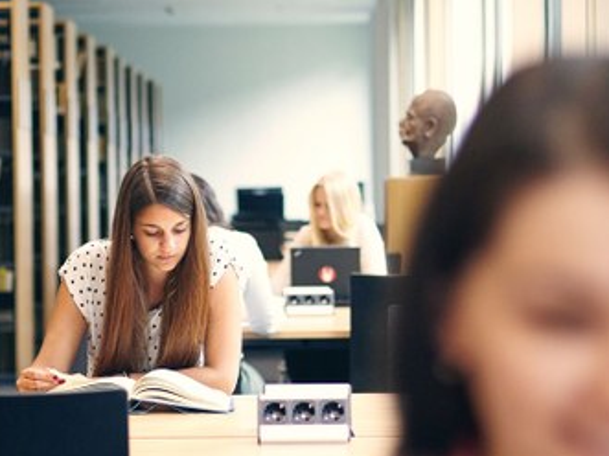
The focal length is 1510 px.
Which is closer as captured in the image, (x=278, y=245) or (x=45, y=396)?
(x=45, y=396)

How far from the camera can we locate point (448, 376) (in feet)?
2.76

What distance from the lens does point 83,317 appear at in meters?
3.69

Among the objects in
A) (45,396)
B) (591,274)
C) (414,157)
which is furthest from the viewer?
(414,157)

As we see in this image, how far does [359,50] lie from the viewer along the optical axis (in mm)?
19808

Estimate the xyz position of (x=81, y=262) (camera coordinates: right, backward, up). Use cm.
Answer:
(-55, -370, -8)

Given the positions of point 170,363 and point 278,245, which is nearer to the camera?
point 170,363

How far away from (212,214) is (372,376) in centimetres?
87

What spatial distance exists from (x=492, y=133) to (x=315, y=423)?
6.96 ft

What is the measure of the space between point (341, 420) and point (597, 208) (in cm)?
220

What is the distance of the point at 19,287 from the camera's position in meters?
9.34

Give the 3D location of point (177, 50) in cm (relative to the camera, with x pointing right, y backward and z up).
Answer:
(-164, -1957, 230)

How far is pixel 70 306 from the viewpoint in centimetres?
368

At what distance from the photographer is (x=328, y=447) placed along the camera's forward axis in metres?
2.79

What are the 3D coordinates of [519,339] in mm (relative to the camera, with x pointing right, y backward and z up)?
(99, -707, -51)

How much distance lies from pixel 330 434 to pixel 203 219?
0.94 meters

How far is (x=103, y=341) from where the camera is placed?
353 centimetres

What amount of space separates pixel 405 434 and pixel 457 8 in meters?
7.69

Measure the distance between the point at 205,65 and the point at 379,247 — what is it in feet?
43.8

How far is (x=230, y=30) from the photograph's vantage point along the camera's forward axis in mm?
19584

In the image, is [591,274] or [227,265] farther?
[227,265]

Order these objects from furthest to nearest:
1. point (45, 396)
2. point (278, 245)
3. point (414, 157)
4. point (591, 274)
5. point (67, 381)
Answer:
point (278, 245) → point (414, 157) → point (67, 381) → point (45, 396) → point (591, 274)

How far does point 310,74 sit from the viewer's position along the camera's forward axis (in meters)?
19.7
